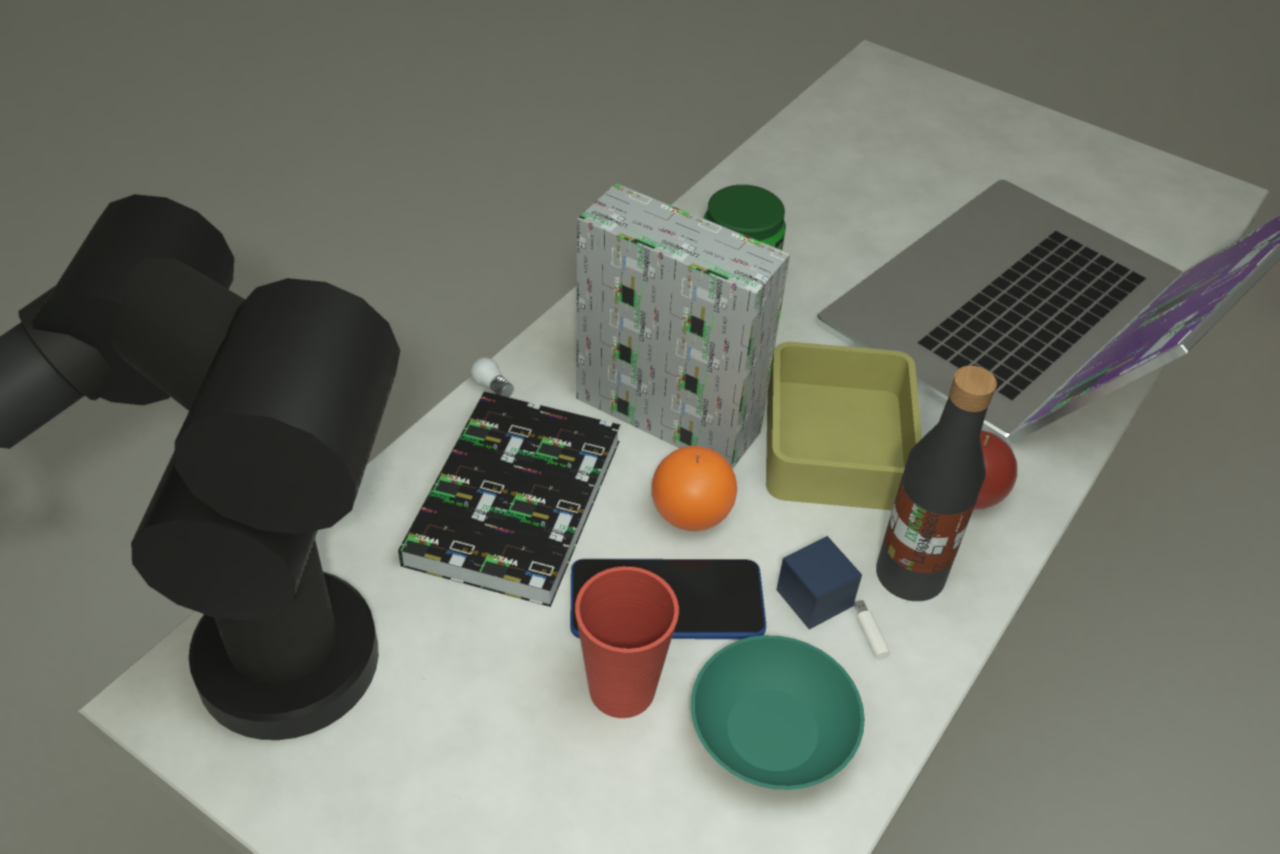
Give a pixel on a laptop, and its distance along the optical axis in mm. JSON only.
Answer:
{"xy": [1040, 305], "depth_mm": 1292}

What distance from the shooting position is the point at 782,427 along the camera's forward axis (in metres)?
1.170

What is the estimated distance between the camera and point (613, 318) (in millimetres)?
1085

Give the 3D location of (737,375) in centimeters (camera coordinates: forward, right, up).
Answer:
(104.5, 8.2, 4.3)

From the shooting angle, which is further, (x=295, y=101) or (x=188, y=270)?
(x=295, y=101)

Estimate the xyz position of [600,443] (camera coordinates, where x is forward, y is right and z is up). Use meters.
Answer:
(1.119, -0.035, -0.015)

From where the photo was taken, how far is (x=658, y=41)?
3.068 metres

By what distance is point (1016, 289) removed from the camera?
1306mm

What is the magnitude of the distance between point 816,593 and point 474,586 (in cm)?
28.1

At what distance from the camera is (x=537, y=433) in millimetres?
1124

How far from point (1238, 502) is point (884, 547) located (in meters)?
1.354

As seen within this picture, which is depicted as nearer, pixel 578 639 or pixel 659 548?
pixel 578 639

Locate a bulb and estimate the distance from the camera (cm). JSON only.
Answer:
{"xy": [490, 376], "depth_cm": 117.3}

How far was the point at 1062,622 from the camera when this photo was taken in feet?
6.343

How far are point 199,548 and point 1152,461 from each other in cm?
182.0

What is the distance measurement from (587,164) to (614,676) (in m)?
1.955

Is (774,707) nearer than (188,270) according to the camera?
No

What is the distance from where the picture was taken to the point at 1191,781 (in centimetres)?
175.7

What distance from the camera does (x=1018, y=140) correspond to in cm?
152.0
